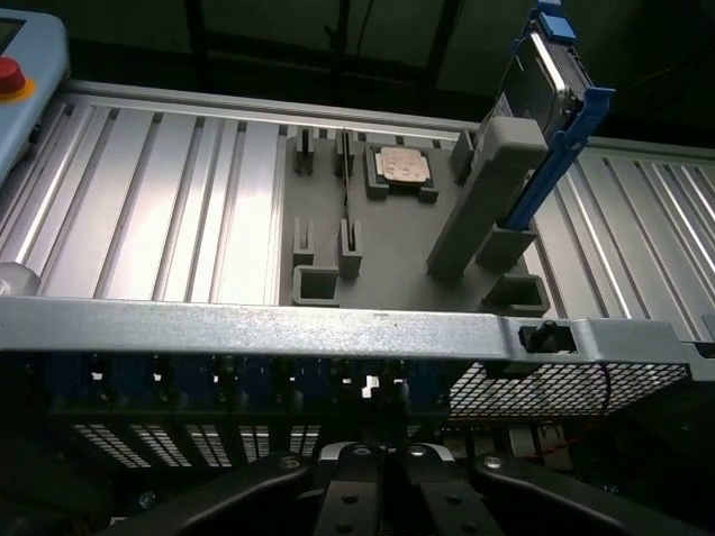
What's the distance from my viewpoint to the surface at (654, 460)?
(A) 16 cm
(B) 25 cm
B
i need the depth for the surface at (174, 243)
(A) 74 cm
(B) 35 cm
B
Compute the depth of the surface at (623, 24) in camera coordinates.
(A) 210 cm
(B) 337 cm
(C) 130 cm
C
